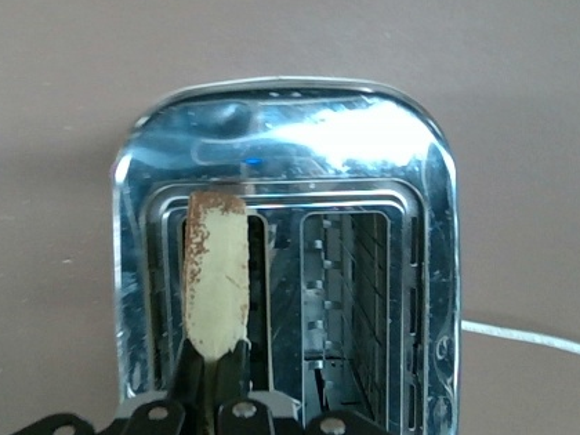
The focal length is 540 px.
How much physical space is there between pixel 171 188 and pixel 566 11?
33.9 centimetres

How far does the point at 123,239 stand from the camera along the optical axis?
0.230 m

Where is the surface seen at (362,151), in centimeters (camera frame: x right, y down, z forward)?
(3.0, -2.8, 22.6)

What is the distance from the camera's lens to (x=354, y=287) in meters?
0.346

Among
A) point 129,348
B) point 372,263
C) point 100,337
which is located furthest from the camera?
point 100,337

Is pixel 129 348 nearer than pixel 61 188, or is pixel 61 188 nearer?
pixel 129 348

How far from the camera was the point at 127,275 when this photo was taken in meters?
0.232

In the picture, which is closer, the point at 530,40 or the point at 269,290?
the point at 269,290

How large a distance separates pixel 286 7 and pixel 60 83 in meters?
0.181

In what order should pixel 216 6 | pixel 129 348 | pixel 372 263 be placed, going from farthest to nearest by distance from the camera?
pixel 216 6 > pixel 372 263 > pixel 129 348

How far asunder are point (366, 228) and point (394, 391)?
0.080 metres

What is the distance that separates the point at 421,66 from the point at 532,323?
0.220 m

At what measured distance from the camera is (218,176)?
0.225 metres

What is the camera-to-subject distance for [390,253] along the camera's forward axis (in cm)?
24.1

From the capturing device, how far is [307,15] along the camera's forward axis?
0.389 metres

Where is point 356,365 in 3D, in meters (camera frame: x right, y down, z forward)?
(0.042, 0.092, 0.349)

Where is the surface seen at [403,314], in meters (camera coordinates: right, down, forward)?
(0.050, 0.043, 0.246)

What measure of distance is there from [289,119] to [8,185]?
0.923 ft

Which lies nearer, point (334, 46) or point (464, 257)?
point (334, 46)

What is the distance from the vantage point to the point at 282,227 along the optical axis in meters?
0.232

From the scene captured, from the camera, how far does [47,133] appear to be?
0.395 meters

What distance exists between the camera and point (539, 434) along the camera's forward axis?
1.513ft

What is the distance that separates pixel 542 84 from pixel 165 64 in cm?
28.4
